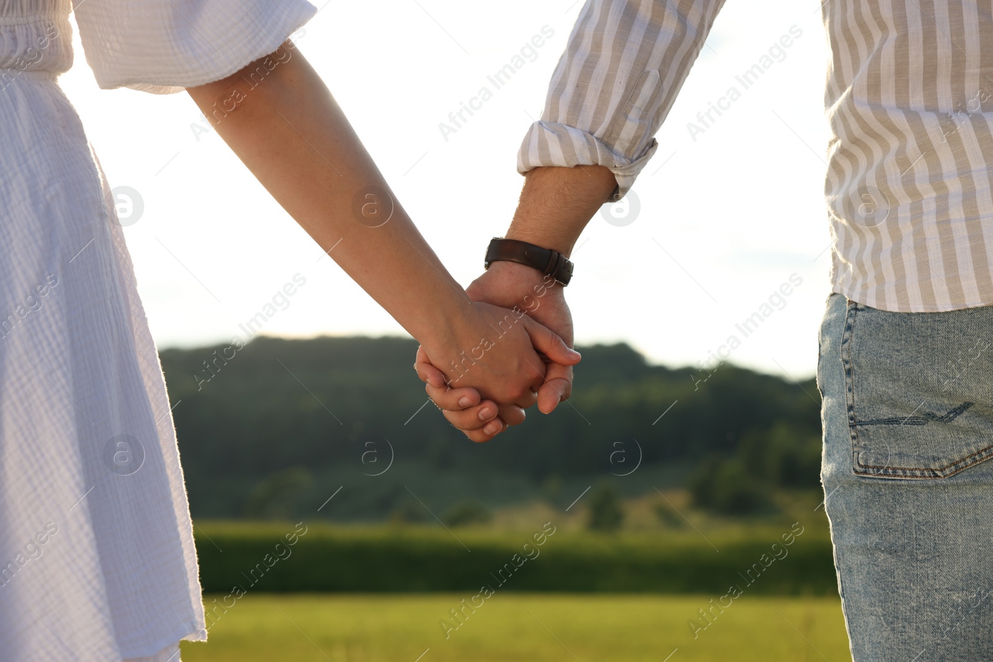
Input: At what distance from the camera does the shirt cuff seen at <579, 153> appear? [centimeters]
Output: I'd estimate 86.0 centimeters.
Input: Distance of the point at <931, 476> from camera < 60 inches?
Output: Yes
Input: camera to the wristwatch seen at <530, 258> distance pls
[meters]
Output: 0.917 meters, roughly.
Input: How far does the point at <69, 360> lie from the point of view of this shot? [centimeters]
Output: 55.5 centimeters.
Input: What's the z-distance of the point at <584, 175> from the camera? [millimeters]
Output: That's 875 millimeters.
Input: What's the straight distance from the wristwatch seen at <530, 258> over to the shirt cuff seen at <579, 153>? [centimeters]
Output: It comes to 10.5 centimeters.
